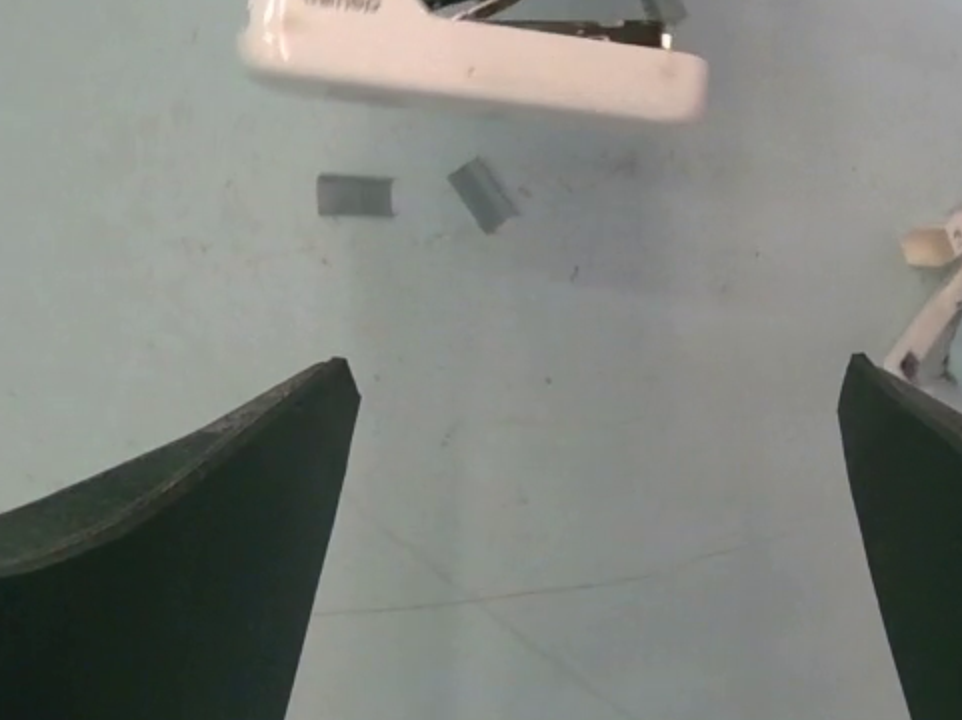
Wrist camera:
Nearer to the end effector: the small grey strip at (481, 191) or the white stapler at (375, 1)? The white stapler.
